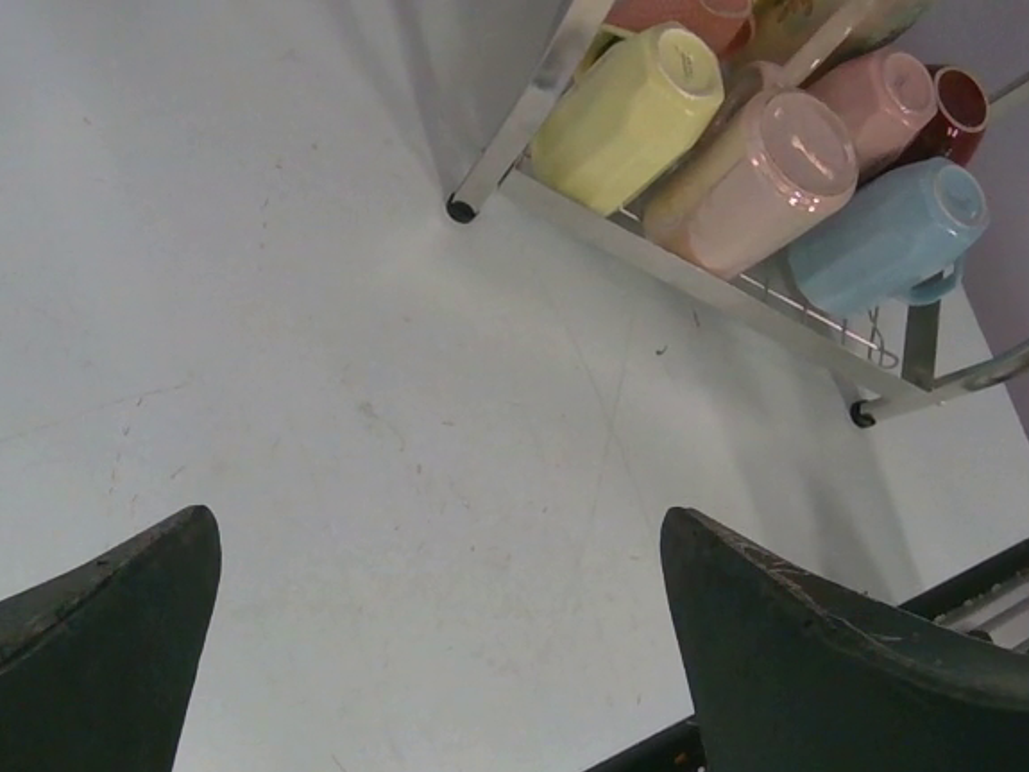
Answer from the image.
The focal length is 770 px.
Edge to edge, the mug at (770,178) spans 7.9 cm.
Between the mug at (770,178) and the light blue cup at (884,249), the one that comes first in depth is the mug.
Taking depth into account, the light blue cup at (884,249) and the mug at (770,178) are 13.5 cm apart.
